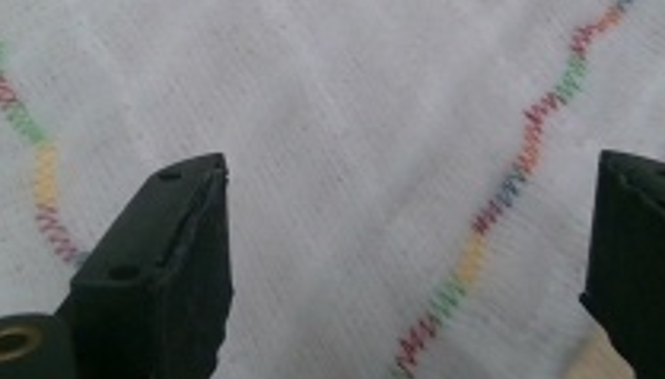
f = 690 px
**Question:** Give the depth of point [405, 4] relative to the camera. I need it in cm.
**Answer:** 17.1

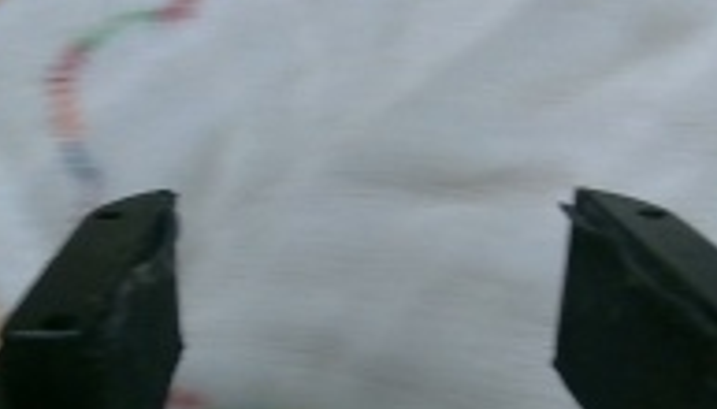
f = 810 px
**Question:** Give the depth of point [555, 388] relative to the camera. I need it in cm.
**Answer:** 13.1

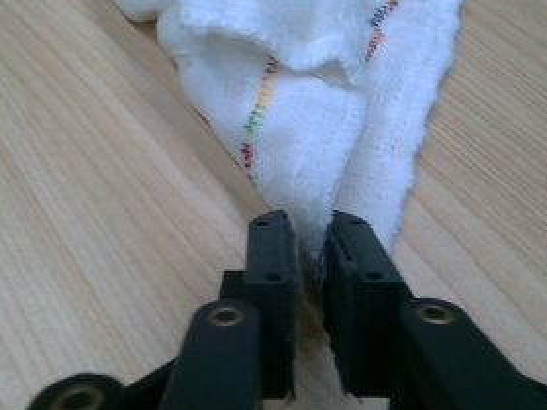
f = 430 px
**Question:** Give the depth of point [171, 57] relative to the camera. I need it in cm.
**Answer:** 15.1

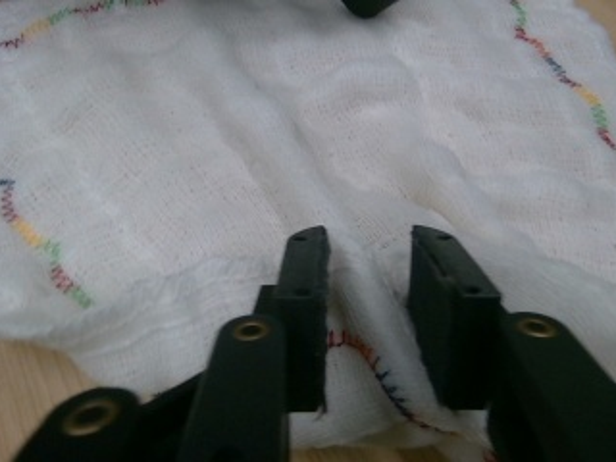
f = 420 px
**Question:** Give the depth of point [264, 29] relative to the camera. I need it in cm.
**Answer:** 16.9

